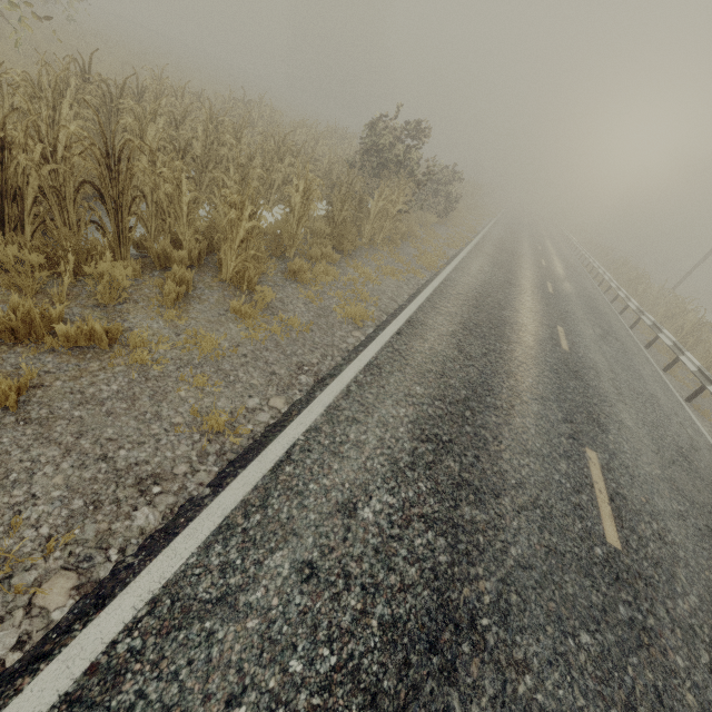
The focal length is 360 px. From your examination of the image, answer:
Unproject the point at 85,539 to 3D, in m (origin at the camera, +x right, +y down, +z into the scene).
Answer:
(-1.87, 1.26, 2.46)

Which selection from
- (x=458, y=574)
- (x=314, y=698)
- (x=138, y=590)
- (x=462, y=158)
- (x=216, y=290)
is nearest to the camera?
(x=314, y=698)

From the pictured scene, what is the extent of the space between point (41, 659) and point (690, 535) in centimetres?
678

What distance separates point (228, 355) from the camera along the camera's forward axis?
4.47 metres

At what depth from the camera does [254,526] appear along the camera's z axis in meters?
2.78

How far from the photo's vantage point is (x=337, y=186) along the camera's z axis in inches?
510

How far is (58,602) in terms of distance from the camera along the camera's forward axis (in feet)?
7.04

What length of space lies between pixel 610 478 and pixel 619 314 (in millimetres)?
15199

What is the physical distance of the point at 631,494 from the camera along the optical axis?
4.94 m

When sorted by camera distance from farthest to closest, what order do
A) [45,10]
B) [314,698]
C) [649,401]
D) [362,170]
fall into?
[45,10], [362,170], [649,401], [314,698]

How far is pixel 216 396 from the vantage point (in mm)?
3887

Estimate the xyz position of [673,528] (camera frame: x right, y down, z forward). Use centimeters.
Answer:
(419, 228, 470)

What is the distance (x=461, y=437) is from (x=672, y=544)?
114 inches

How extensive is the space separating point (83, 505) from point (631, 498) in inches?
245

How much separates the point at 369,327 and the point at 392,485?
340cm

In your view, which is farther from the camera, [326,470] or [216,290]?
[216,290]

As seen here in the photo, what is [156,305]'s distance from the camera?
4.68m

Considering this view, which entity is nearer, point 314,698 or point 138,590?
point 314,698

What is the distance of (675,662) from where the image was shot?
3.13 m

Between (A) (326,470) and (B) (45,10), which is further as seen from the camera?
(B) (45,10)

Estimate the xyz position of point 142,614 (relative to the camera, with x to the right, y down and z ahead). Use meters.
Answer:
(-1.28, 1.56, 2.15)
